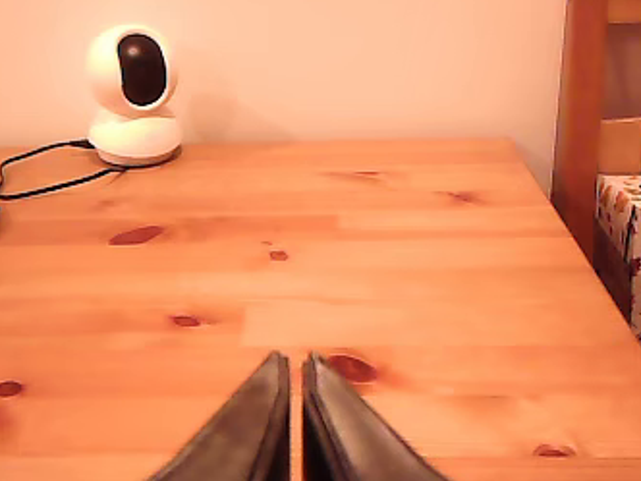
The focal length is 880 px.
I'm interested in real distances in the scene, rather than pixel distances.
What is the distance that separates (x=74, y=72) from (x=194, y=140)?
0.414 ft

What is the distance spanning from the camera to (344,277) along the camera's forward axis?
0.573 meters

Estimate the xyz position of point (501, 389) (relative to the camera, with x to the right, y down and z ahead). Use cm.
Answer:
(9.0, 7.4, 45.0)

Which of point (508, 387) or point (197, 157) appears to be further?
point (197, 157)

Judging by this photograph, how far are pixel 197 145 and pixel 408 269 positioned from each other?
33.1 cm

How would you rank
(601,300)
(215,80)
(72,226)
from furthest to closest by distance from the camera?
(215,80) → (72,226) → (601,300)

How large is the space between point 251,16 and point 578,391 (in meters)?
0.470

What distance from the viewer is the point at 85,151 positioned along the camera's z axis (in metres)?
0.835

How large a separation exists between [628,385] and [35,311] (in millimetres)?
348

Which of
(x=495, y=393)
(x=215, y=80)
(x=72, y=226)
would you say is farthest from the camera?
(x=215, y=80)

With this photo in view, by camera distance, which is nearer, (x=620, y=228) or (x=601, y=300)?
(x=601, y=300)

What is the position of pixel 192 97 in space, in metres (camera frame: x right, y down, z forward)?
(-0.120, -0.134, 0.808)

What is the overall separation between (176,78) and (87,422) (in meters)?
0.408

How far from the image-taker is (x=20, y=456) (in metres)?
0.419

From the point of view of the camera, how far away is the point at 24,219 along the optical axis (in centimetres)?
69.5

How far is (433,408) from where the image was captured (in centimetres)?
43.8

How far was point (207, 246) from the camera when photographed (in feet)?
2.065

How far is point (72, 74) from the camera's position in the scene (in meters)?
0.795

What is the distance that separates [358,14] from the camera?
77.8cm

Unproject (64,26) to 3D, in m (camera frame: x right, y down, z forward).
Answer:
(-0.231, -0.194, 0.777)

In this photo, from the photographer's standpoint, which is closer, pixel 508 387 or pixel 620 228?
pixel 508 387

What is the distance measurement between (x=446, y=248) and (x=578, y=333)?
0.429 ft

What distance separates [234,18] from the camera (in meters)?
0.777
